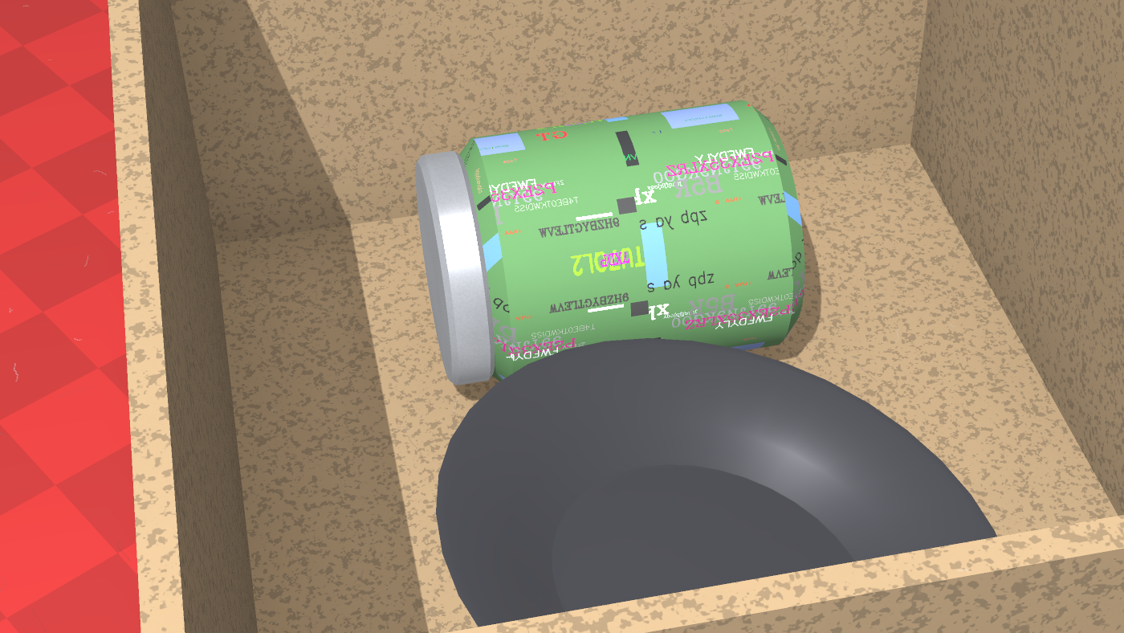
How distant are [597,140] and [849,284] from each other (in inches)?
5.17

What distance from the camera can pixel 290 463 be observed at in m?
0.674

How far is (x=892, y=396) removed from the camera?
27.21 inches

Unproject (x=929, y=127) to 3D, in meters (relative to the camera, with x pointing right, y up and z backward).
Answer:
(0.146, 0.075, -0.774)

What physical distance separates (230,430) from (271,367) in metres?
0.066

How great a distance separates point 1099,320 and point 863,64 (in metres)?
0.174

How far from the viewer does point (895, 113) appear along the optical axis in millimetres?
788

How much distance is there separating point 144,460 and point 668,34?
1.336ft

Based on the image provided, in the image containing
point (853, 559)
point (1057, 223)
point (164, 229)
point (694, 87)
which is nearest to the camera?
point (164, 229)

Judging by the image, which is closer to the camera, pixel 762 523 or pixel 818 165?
pixel 762 523

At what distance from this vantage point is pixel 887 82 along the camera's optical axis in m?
0.777

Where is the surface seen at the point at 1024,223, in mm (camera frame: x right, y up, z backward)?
(164, 33, -690)

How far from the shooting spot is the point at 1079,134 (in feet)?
2.071

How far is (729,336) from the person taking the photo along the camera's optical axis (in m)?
0.670

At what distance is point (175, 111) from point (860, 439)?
24.3 centimetres

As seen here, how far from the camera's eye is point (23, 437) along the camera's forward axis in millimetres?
691

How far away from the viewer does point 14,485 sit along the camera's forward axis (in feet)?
2.209

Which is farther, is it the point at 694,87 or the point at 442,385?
the point at 694,87

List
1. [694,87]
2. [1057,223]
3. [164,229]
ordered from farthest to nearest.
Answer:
[694,87]
[1057,223]
[164,229]

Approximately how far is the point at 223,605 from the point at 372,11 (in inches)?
11.87

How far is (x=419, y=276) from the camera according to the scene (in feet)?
2.446

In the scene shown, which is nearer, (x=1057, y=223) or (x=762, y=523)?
(x=762, y=523)

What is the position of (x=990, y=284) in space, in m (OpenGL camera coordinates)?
(0.161, 0.012, -0.733)
